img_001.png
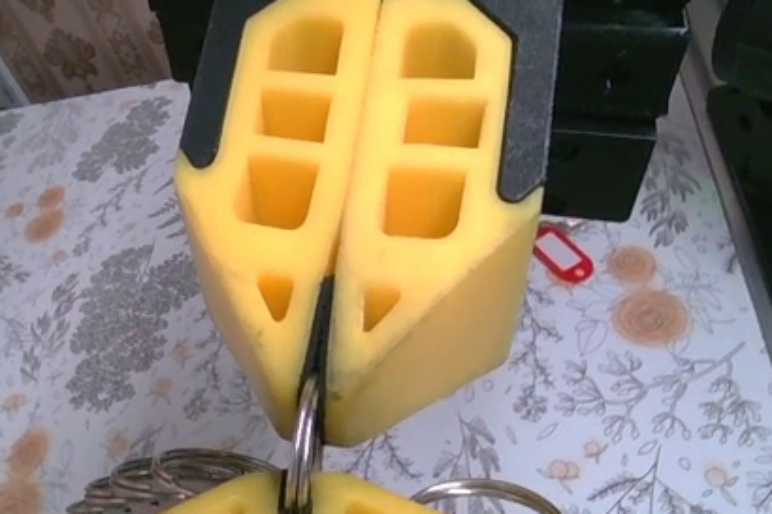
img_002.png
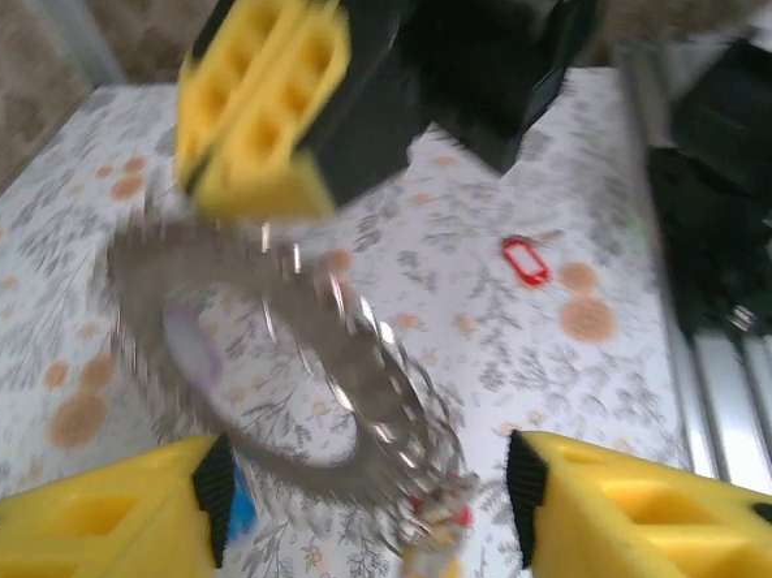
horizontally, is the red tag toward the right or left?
right
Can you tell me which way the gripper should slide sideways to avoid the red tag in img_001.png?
left
